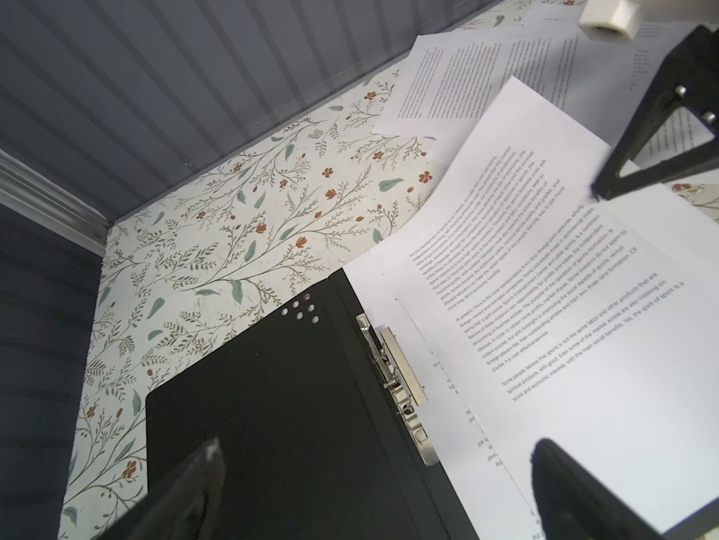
1. If a spotlight crossed the photo starting at the left edge, would it light the paper @ <622, 336> before or after lighting the centre?
After.
2. A hand reaching in from which edge of the photo is less likely to knock the paper @ <622, 336>, left or right?
Left.
